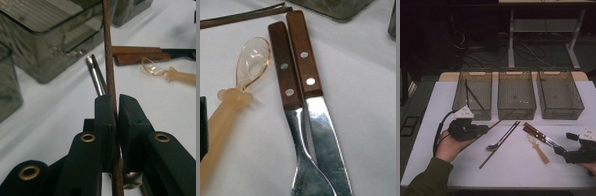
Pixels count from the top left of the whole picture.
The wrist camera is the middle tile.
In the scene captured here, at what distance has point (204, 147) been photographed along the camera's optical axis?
90mm

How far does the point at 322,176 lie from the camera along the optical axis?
5.41 inches

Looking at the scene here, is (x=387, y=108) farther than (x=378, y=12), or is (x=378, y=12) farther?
(x=378, y=12)

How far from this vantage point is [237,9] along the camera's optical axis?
0.870 feet

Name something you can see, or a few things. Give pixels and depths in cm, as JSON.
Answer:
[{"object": "wooden-handled fork", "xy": [294, 125], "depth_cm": 15.8}, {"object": "amber plastic spoon", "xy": [233, 95], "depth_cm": 17.2}]

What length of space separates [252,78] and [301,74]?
0.126ft

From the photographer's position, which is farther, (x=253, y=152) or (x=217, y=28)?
(x=217, y=28)

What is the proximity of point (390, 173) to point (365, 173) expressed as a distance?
13mm

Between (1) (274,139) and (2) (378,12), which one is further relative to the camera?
(2) (378,12)

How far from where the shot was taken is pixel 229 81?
194 mm

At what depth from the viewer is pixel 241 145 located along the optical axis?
156mm

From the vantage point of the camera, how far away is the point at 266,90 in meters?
0.184

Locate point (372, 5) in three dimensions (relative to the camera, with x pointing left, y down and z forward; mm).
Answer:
(-71, -90, 244)

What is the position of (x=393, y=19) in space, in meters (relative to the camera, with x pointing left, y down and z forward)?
(-0.073, -0.061, 0.197)

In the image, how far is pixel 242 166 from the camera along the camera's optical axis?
14.7 centimetres

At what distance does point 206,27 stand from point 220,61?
62mm

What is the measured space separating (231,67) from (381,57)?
4.67 inches

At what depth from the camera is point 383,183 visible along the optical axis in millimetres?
134
